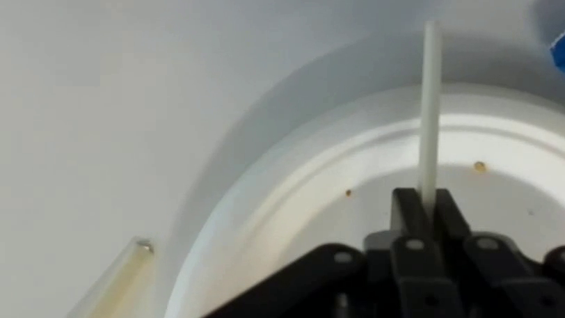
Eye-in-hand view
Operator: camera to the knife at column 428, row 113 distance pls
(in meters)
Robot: 0.169m
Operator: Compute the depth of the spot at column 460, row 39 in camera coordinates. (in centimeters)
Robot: 20.5cm
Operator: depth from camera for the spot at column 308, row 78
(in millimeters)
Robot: 205mm
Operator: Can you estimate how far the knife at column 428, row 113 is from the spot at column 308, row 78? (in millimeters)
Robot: 55mm
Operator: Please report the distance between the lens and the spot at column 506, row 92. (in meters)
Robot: 0.187m
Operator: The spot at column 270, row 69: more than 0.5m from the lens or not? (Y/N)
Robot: N
